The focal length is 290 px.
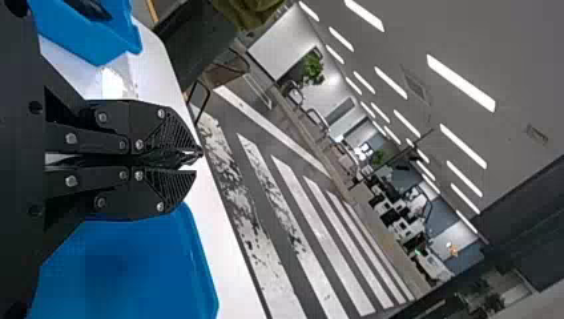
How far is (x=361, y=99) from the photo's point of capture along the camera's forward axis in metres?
7.58

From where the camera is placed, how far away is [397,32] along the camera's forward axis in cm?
472.3

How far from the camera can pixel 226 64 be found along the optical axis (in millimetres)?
2212

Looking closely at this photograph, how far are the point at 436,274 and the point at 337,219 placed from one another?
17.205 feet

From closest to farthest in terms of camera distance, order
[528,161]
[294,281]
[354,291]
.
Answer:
[294,281]
[354,291]
[528,161]

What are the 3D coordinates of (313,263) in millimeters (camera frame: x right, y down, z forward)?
(250, 993, 2706)

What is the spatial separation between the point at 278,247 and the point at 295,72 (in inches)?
236.39

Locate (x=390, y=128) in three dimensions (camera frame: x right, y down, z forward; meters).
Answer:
(2.756, -0.796, 7.661)

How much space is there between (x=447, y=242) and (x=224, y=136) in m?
9.21

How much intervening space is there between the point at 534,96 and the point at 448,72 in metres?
1.27

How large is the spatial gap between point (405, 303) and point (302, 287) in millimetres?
3222

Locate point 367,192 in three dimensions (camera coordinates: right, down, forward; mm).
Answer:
(1938, 810, 6895)

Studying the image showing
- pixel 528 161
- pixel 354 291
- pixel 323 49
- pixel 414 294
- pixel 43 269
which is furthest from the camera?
pixel 323 49

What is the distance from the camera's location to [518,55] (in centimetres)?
283.2

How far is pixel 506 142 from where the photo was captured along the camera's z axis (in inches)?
167.04

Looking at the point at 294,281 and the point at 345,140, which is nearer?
the point at 294,281

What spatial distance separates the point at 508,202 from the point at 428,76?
425.2 centimetres

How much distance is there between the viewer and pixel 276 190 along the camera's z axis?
322.1cm

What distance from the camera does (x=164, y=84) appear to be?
0.67 m

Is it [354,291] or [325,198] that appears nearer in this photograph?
[354,291]

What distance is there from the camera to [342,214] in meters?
5.23

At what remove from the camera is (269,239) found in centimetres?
232.8
